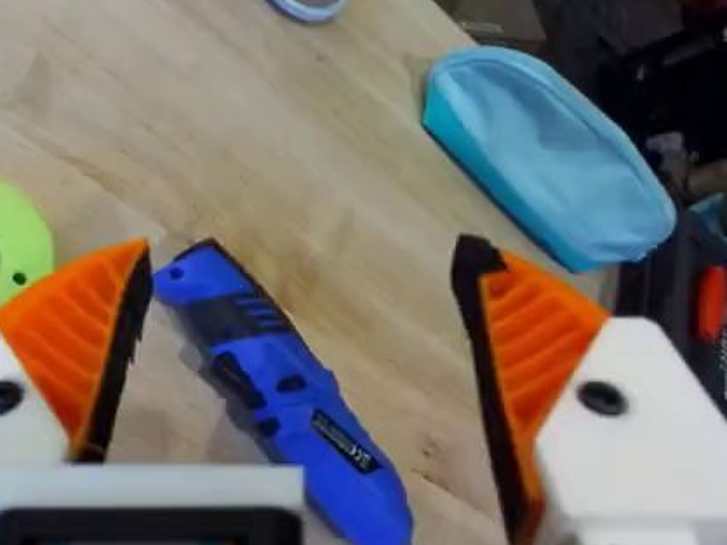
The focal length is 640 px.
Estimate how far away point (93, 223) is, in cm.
33.4
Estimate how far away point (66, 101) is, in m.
0.343
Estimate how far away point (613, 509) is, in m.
0.101
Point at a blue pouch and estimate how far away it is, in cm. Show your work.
Pixel: (527, 134)
Endpoints: (449, 56), (646, 253)
Size in the image = sqrt((646 - 449)^2 + (253 - 56)^2) = 279 px
Actual size: about 22.7 cm
Depth = focal length * actual size / size in the image = 640 * 22.7 / 279 = 52.1 cm
